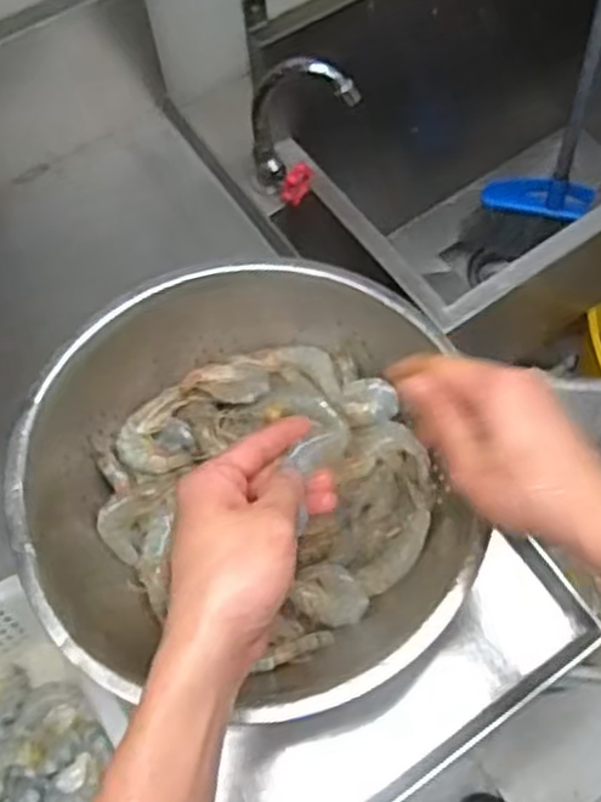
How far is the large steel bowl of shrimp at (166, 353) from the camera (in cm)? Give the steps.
Endpoints: (6, 520), (482, 524)
Physical size ≈ 35.5 cm
Size in the image = √((482 − 6)² + (524 − 520)²) = 476 px
Focal length ≈ 850 px
Depth = focal length × physical size / size in the image = 850 × 35.5 / 476 = 63.4 cm
